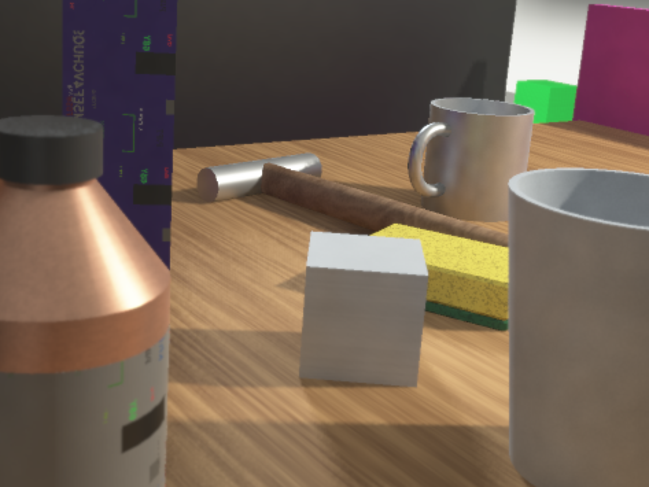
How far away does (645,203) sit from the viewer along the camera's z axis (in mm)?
397

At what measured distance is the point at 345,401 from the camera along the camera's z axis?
1.406 feet

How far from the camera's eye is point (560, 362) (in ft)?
1.139

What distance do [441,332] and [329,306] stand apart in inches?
3.87

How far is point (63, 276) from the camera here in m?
0.244

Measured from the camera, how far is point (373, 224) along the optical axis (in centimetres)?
66.9

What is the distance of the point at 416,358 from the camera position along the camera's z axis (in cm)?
44.3

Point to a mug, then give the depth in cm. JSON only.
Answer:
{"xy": [471, 157], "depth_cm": 71.5}

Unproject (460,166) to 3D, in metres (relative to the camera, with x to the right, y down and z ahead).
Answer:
(0.101, -0.058, 0.720)

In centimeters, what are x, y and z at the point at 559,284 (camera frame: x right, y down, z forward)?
(8.1, 1.4, 33.8)

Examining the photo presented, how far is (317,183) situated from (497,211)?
13.8cm

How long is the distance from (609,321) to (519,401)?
0.057 meters

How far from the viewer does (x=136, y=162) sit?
0.517m

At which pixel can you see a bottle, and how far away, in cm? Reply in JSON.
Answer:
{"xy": [45, 391], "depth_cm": 24.5}

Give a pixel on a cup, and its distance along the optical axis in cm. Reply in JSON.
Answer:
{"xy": [618, 325], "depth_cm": 33.1}

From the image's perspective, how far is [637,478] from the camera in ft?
1.167
